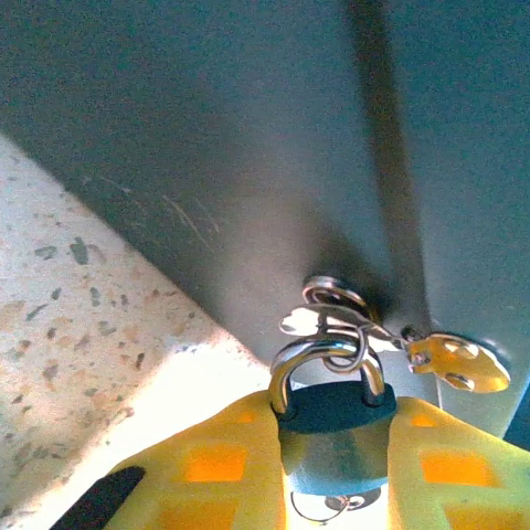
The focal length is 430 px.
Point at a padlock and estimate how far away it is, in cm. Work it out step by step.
Location: (334, 424)
Edges: (278, 424), (396, 403)
Span in pixels = √((396 − 278)² + (424 − 403)²) = 120 px
True span ≈ 2.3 cm
Distance = focal length × true span ÷ span in pixels = 430 × 2.3 ÷ 120 = 8.2 cm
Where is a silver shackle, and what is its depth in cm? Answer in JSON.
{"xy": [328, 345], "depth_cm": 7.6}
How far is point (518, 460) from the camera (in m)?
0.064
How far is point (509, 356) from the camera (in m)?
0.077
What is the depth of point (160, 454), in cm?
6.7
